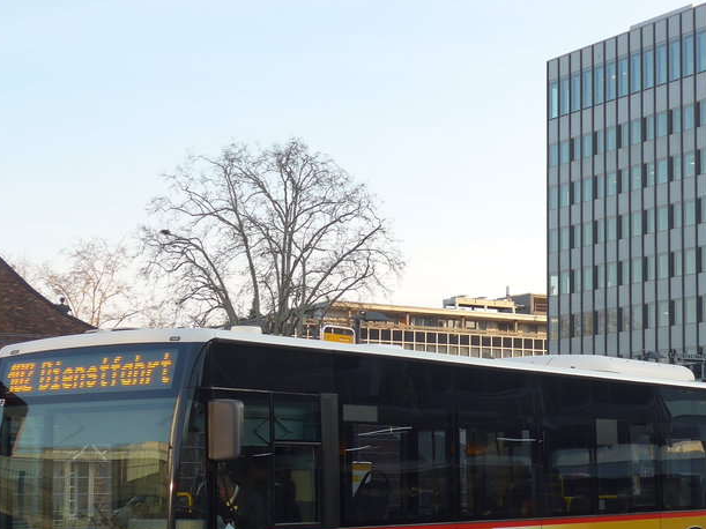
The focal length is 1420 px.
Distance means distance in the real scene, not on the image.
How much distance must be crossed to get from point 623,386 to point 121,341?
6.88 m

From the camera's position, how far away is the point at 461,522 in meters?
13.3

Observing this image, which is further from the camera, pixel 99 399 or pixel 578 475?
pixel 578 475

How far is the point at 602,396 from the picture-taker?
1575cm

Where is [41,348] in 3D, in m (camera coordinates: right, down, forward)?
(-2.56, 0.70, 11.92)

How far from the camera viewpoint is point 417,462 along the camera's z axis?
12.9m

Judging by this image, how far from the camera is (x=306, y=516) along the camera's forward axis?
11.6 metres

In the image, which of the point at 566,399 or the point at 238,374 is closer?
the point at 238,374

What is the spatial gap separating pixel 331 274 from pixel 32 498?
49317 mm

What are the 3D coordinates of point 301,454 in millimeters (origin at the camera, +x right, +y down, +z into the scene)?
(-428, 1566, 11708)

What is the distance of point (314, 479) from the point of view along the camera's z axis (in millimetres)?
11774

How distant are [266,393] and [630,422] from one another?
6057 mm

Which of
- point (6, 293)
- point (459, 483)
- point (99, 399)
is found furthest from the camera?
point (6, 293)

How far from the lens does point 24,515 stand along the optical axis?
11.4 metres

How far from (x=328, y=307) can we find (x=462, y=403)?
154 feet

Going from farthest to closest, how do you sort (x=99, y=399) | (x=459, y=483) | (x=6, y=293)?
(x=6, y=293) → (x=459, y=483) → (x=99, y=399)

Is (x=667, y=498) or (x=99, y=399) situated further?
(x=667, y=498)

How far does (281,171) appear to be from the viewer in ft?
199

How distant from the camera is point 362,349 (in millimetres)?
12546

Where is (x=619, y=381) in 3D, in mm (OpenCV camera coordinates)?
(3067, 1345, 16141)

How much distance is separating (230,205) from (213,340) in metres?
49.6

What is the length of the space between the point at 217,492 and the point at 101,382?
4.39 feet

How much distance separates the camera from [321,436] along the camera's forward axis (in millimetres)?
11938
